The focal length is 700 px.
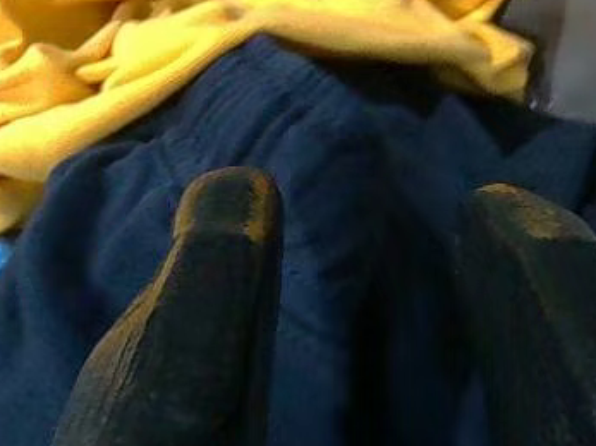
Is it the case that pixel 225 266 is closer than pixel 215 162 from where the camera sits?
Yes

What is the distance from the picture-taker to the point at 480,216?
9.3cm

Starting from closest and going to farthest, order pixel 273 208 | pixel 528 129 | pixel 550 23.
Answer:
pixel 273 208 < pixel 528 129 < pixel 550 23

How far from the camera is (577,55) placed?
1.006ft

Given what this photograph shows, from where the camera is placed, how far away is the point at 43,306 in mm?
161

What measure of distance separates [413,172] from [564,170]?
6.1 cm

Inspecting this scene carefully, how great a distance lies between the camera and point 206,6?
21.5cm

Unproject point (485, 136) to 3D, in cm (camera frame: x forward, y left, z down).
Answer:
(23.2, -6.3, -2.9)

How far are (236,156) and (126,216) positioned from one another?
0.105 ft

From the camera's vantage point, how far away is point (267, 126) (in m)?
0.166

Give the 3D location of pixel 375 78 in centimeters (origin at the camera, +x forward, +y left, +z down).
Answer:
(22.9, -2.6, -4.8)

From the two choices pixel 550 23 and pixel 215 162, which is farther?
pixel 550 23

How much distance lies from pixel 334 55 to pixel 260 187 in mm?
136

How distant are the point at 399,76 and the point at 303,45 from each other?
4.0cm

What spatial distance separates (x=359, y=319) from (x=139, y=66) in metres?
0.109

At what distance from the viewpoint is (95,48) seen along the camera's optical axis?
22.1 cm

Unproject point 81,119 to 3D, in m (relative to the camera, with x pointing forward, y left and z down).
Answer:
(0.202, 0.062, -0.030)

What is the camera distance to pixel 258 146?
0.164m

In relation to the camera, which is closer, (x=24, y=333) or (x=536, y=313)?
(x=536, y=313)

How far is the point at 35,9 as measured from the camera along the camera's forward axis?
225mm

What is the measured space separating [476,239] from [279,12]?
14.2 cm

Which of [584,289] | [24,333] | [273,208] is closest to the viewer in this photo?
[584,289]

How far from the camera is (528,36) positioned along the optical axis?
330 mm
